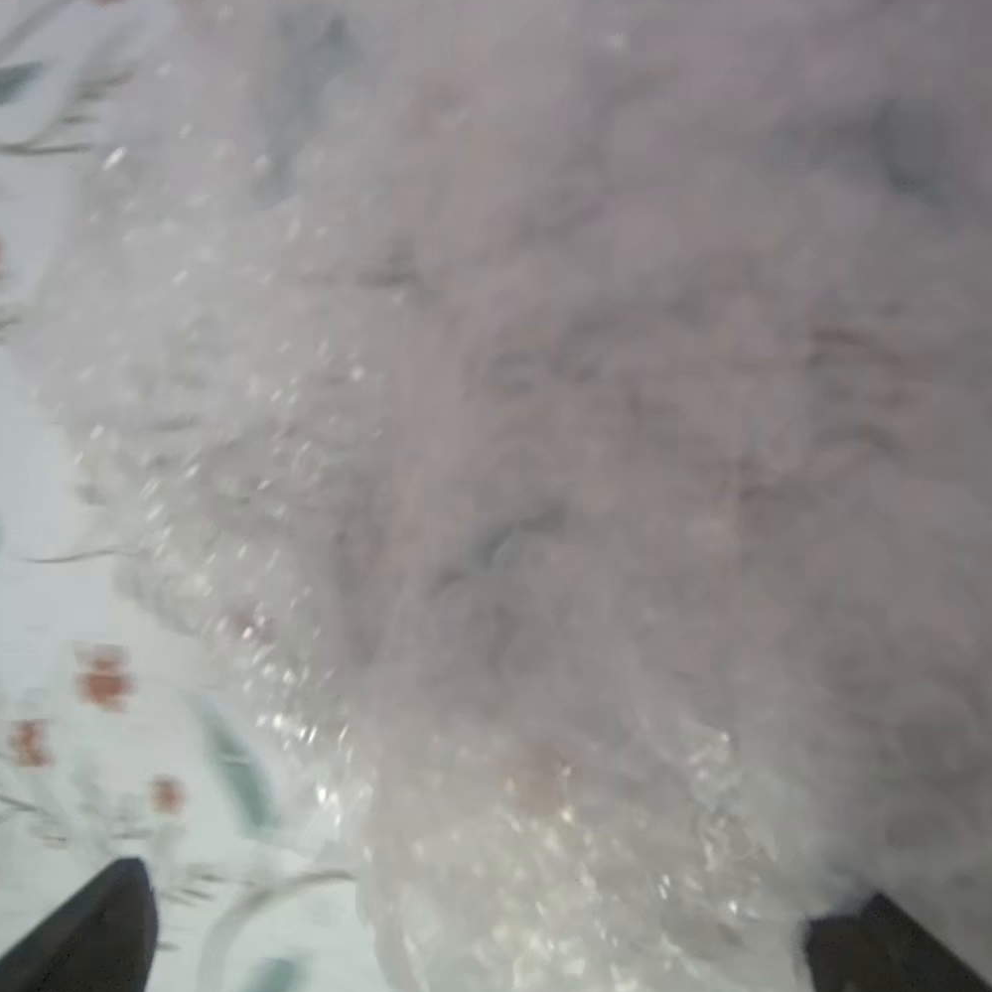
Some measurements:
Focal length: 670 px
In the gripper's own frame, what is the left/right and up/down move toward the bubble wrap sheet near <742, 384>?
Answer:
Right by 35 mm and up by 63 mm
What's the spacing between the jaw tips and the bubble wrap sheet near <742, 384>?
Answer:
Around 77 mm
